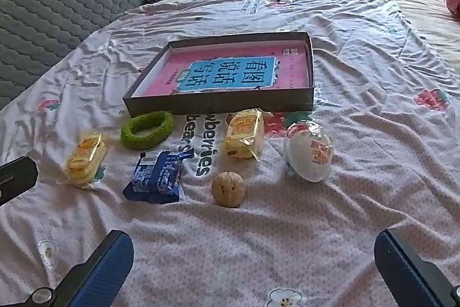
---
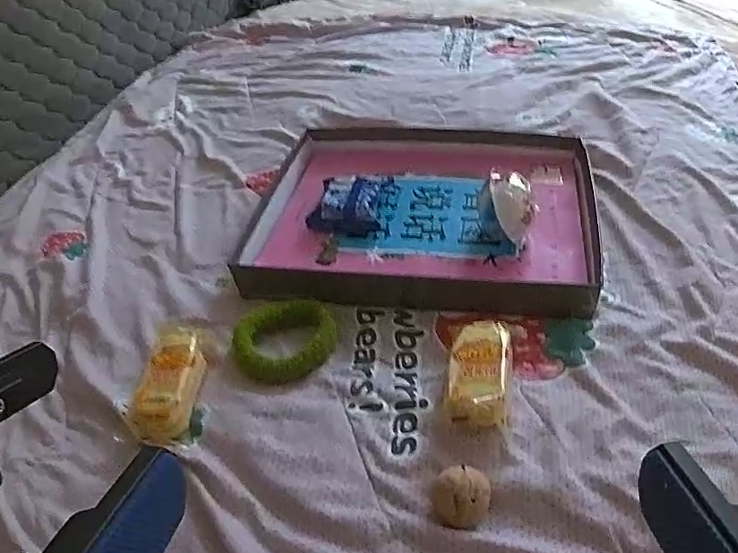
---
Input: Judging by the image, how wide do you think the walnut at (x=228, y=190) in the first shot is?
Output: approx. 35 mm
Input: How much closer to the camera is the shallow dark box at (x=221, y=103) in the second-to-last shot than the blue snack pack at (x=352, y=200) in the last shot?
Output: 77 mm
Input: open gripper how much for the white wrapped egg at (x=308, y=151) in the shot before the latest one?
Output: approx. 47 mm
